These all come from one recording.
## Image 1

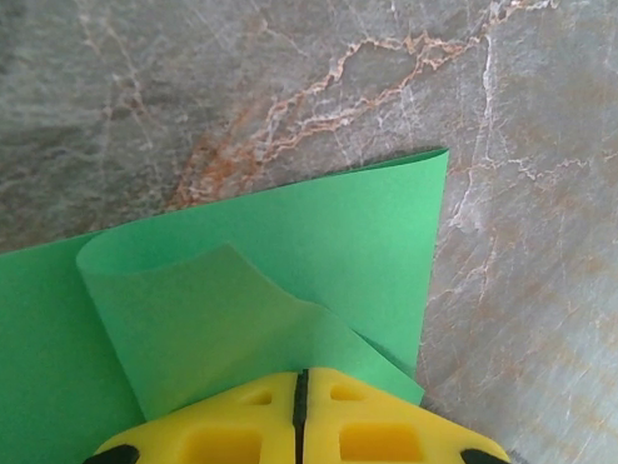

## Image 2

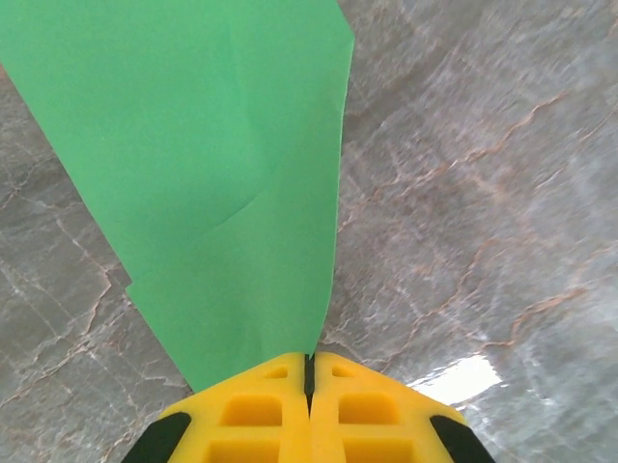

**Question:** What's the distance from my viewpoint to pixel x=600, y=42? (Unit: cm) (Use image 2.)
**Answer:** 12.6

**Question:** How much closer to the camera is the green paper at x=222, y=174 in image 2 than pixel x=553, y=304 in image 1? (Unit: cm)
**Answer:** 5.6

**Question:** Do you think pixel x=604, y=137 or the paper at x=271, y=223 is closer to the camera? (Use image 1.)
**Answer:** paper at x=271, y=223

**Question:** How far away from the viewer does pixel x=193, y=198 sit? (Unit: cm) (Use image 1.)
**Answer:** 6.5

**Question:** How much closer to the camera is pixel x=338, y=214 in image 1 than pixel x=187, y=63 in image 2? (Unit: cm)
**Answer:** 3.1

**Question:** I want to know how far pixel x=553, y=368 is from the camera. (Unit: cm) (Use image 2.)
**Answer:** 12.3

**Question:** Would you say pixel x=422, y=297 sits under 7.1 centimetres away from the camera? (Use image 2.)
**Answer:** no

